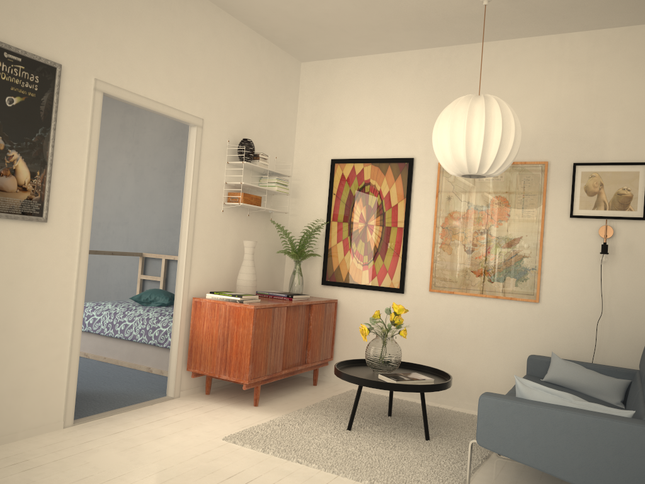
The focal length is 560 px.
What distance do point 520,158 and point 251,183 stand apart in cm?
215

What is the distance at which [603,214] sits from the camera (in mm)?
3964

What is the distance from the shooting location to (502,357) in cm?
424

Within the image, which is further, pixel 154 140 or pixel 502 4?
pixel 154 140

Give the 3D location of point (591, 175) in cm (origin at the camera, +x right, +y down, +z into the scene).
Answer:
(193, -45, 402)

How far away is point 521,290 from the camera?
4194 millimetres

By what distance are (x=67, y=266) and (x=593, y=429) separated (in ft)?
9.18

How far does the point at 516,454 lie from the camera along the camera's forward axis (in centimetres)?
251

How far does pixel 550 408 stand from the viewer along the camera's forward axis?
8.07 ft

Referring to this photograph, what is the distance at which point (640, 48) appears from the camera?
3934mm

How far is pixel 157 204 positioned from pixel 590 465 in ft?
16.0

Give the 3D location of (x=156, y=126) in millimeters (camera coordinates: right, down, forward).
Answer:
(-1817, -1213, 6113)

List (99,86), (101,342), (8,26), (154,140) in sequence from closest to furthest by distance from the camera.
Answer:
(8,26)
(99,86)
(101,342)
(154,140)

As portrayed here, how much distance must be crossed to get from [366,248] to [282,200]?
0.91m

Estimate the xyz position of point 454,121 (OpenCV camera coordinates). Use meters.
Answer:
(0.79, -0.70, 3.35)

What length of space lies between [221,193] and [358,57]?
1802 mm

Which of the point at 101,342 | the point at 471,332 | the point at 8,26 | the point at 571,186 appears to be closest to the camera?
the point at 8,26

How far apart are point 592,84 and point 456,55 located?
1.06 m

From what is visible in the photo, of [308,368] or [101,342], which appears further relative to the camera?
[101,342]

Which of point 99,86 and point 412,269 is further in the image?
point 412,269

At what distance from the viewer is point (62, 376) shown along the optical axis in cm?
319

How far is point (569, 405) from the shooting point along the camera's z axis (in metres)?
2.51

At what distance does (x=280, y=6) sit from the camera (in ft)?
13.4
